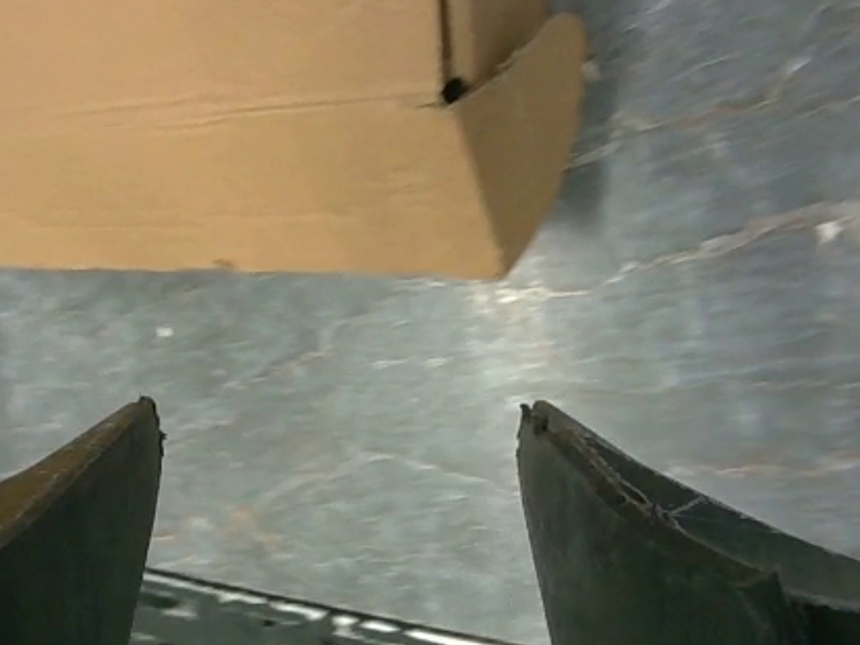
Estimate how far the cardboard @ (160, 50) sits to the left or right of the gripper tips. Report lengths in millimeters. No need to be exact.
left by 51

In the approach direction, what's the distance between the fingertips and the cardboard (millimeters)? No need to be exact. Number only.
127

